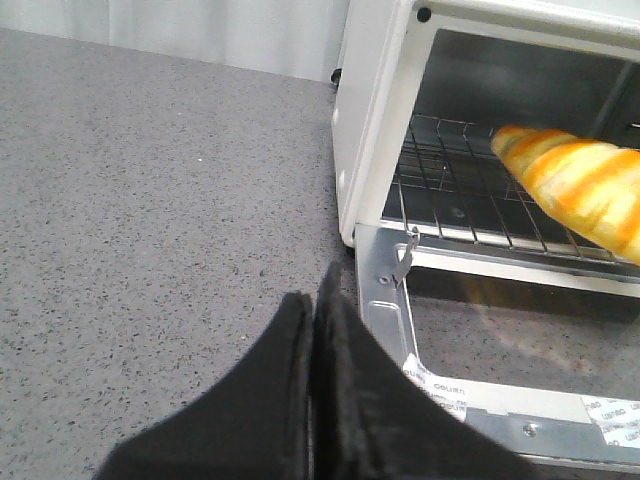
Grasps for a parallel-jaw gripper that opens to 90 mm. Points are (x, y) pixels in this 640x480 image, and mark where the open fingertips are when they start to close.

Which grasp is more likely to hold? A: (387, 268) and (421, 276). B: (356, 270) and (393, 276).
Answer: A

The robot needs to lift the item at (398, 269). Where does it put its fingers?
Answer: [[373, 263], [435, 273]]

